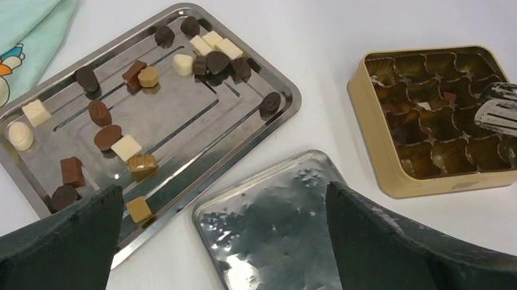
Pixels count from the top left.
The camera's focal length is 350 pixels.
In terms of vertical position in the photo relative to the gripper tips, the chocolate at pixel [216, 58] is further up.
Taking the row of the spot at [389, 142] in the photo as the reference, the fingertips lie below it.
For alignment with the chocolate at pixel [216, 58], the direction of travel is left.
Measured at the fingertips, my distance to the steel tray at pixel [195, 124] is 31.1 centimetres.
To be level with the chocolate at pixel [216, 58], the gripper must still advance 31.8 centimetres.
